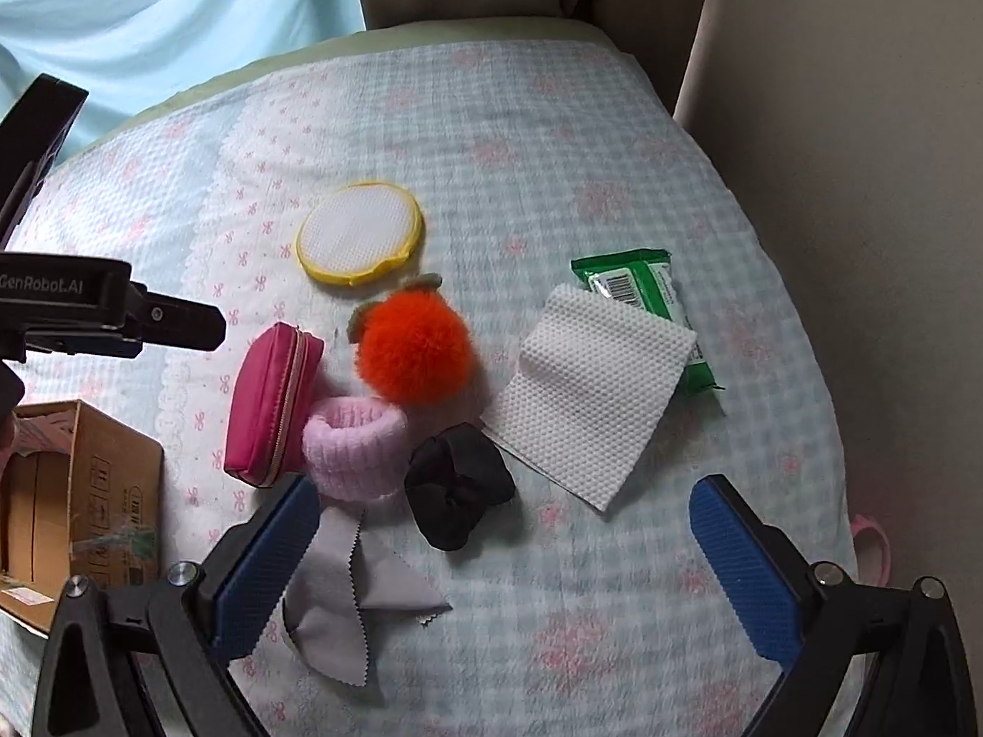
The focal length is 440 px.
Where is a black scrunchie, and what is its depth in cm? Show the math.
Position in the image: (458, 489)
Edges: (416, 448), (484, 516)
Size in pixels = sqrt((484 - 416)^2 + (516 - 448)^2) = 96 px
True size: about 5.4 cm
Depth = focal length * true size / size in pixels = 440 * 5.4 / 96 = 24.8 cm
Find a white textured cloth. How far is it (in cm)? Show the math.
Position in the image: (594, 396)
Edges: (541, 473), (631, 306)
Size in pixels = sqrt((631 - 541)^2 + (473 - 306)^2) = 190 px
True size: about 11.6 cm
Depth = focal length * true size / size in pixels = 440 * 11.6 / 190 = 26.9 cm
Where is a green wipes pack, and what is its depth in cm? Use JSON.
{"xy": [634, 285], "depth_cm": 28.5}
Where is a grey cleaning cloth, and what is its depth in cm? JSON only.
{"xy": [337, 610], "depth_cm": 21.1}
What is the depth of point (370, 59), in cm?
47.4
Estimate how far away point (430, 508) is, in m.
0.227
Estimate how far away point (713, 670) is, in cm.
19.7
